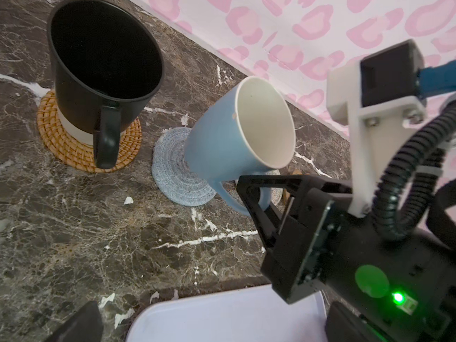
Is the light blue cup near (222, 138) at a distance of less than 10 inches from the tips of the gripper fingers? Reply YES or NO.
YES
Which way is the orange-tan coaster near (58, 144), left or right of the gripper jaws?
left
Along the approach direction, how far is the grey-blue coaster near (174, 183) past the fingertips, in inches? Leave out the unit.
8.2
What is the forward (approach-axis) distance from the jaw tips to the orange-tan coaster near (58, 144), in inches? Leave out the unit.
6.8
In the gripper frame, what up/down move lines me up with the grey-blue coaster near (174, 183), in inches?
2.0 down
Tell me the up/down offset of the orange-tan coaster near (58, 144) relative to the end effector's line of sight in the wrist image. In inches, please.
0.4 up
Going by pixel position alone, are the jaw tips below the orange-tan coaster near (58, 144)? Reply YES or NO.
YES
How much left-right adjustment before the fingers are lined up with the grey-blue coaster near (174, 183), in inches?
1.7 to the left
